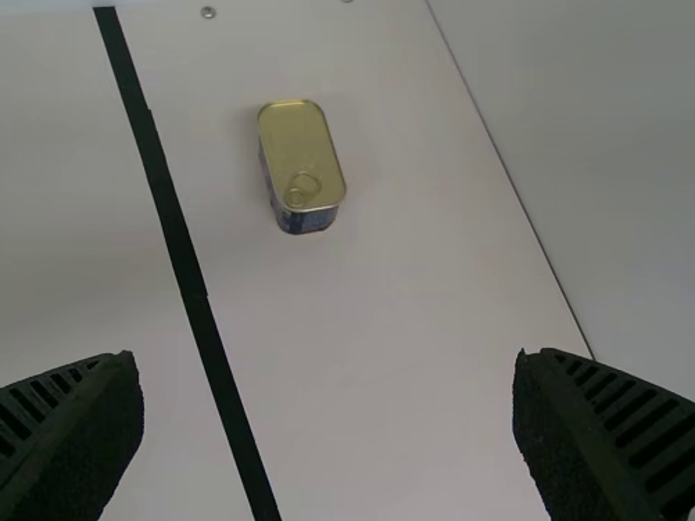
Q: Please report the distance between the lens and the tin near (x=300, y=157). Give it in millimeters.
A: Around 430mm.
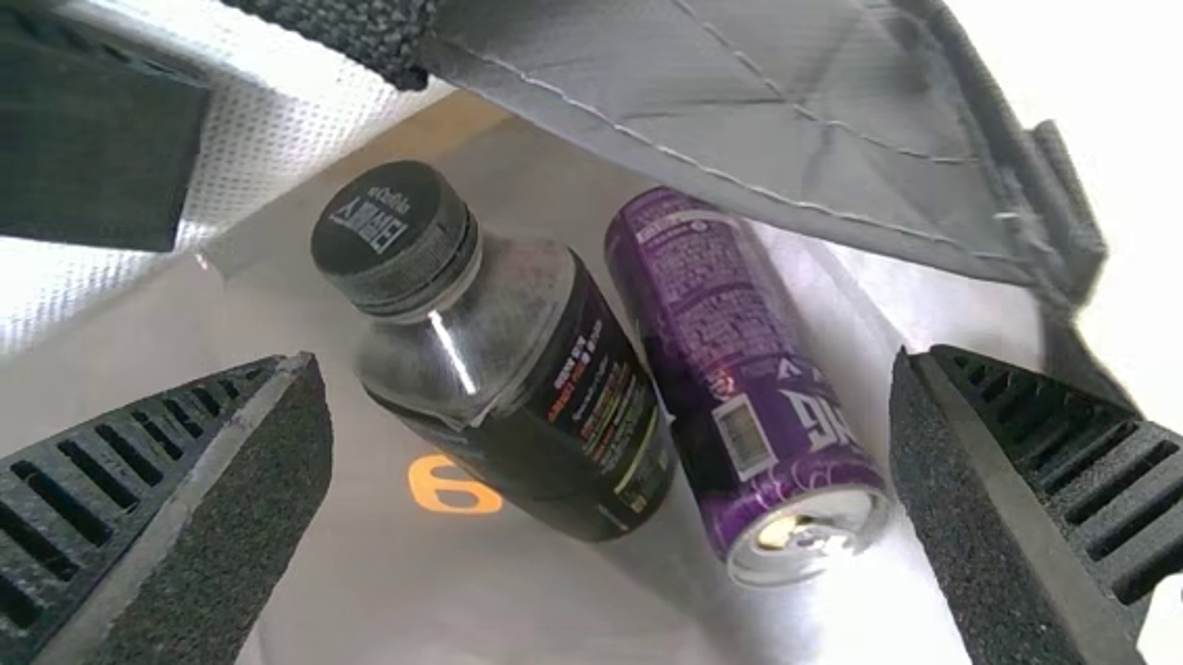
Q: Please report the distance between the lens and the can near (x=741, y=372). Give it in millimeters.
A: Around 271mm.
